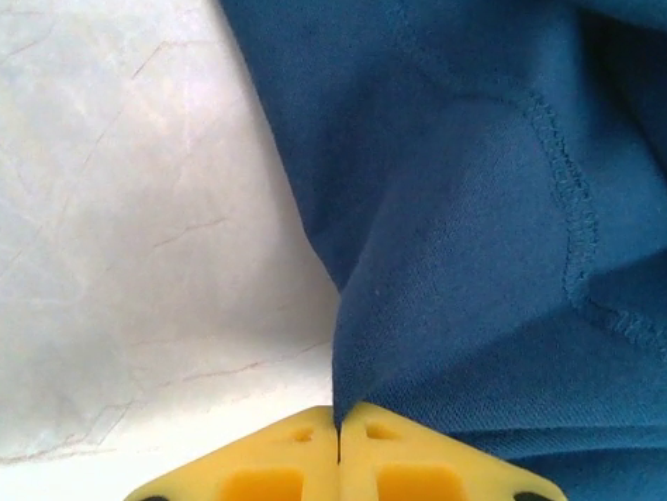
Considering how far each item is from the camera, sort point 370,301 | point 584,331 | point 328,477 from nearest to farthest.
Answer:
point 328,477 → point 370,301 → point 584,331

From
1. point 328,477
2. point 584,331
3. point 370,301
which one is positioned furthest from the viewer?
point 584,331

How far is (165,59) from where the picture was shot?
0.401 feet

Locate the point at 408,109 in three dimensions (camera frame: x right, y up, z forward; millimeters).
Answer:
(18, 34, 132)

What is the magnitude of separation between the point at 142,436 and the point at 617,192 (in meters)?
0.131

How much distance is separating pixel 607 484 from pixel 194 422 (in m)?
0.107

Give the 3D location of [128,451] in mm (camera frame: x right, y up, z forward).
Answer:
(-45, -44, 122)

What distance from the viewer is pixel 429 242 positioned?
4.71 inches

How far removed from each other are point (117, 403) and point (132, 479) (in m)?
0.017

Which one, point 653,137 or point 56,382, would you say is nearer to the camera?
point 56,382

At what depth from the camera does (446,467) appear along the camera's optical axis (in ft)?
0.234

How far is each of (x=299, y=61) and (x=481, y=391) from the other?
0.087 metres

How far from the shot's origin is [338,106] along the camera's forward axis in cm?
13.1

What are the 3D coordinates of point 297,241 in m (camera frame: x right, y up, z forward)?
(-0.009, 0.002, 0.133)

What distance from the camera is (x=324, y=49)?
0.422ft

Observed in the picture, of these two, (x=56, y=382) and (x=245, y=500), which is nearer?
(x=245, y=500)

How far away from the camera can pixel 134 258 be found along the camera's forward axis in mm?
122

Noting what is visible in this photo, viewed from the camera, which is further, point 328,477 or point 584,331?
point 584,331

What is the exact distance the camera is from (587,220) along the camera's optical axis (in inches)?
5.55

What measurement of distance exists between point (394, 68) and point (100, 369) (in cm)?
9.6

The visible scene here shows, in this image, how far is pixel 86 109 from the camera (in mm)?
118

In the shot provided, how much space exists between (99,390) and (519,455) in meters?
0.098

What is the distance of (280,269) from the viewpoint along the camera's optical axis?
0.132 meters
